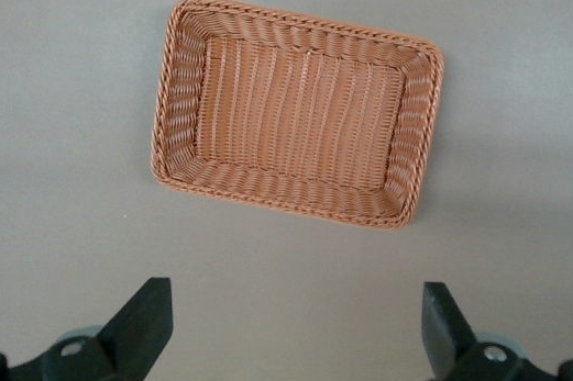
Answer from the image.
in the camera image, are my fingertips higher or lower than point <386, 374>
Higher
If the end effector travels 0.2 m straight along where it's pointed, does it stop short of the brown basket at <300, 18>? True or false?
True
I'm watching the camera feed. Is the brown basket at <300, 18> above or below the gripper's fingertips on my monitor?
Above
